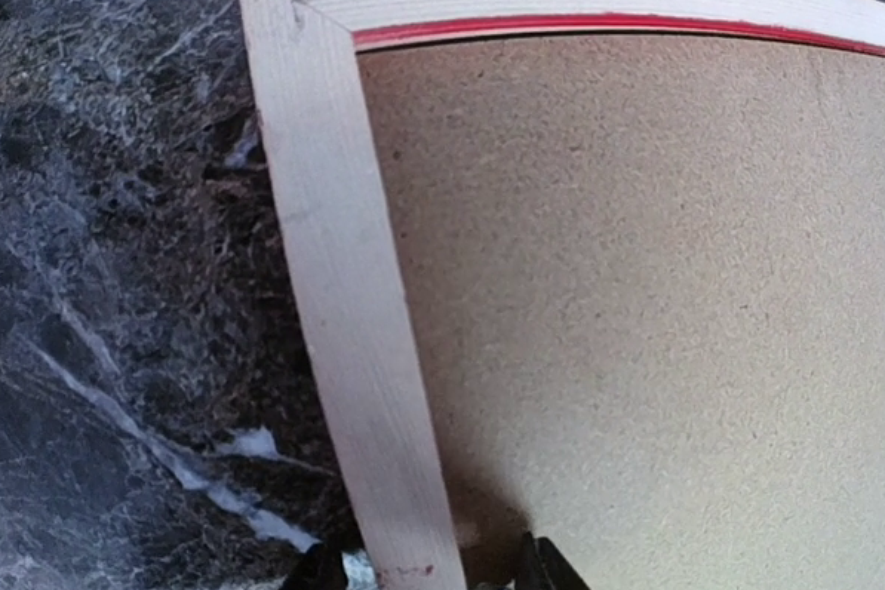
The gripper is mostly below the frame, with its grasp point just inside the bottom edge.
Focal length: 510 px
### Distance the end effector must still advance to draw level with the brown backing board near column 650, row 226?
Roughly 2.9 centimeters.

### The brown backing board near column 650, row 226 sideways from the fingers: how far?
It comes to 4.4 centimeters right.

